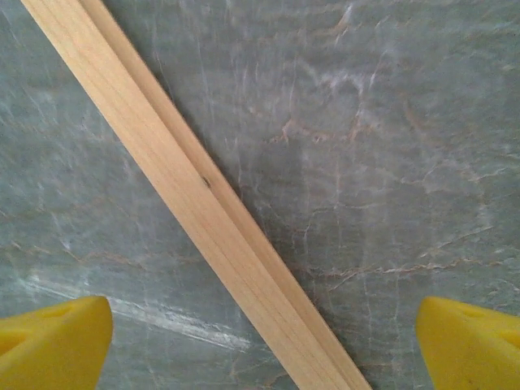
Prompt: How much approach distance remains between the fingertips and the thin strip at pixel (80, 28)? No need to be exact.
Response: 0.07 m

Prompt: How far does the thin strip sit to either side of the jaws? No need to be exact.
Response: left 0.07 m

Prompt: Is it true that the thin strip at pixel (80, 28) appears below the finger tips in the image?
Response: no

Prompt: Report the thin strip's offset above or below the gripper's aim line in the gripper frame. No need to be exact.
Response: up 0.08 m

